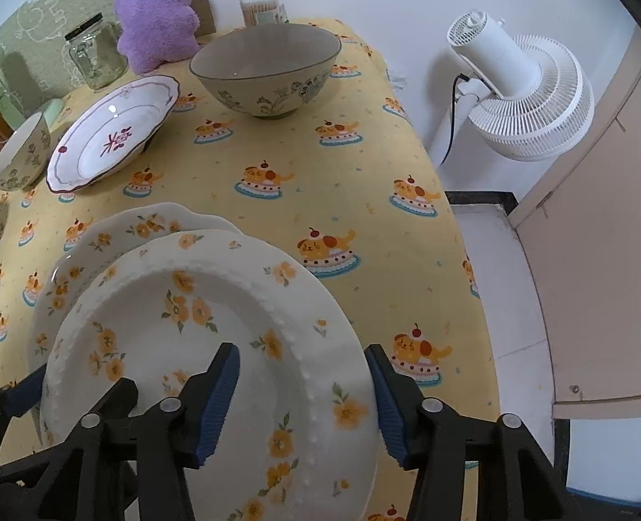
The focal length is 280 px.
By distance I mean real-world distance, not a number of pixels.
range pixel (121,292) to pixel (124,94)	0.287 metres
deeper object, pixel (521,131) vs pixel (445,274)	Pixel (521,131)
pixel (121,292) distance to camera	0.125 metres
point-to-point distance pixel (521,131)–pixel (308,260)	0.429 metres
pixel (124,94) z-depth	0.241 metres
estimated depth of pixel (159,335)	0.133 metres
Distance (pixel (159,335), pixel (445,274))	0.183 metres
